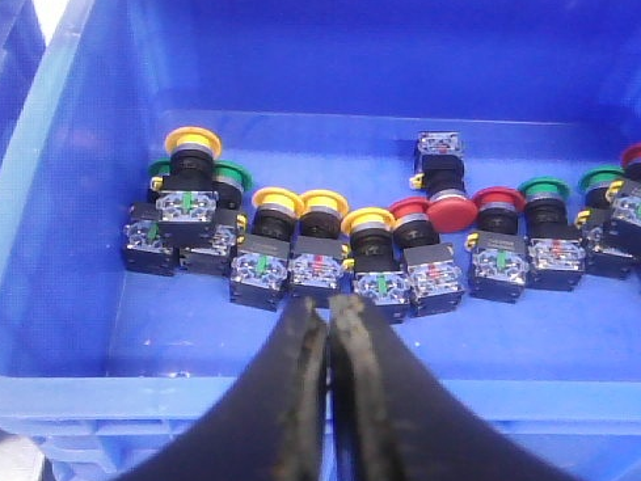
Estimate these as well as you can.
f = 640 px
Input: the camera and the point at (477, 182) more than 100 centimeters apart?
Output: no
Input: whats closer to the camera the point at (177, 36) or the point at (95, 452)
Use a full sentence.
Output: Depth-wise, of the point at (177, 36) and the point at (95, 452), the nearer is the point at (95, 452).
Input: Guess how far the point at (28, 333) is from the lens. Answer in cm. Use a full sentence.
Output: The z-distance from the camera to the point at (28, 333) is 28.3 centimeters.
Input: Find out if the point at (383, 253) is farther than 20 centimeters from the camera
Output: yes
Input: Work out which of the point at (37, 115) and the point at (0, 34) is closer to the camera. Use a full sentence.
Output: Looking at the point at (37, 115) and the point at (0, 34), the camera sits closer to the point at (37, 115).
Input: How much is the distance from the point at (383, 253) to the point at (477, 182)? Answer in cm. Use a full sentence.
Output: Measured point to point, the point at (383, 253) and the point at (477, 182) are 12.1 centimeters apart.
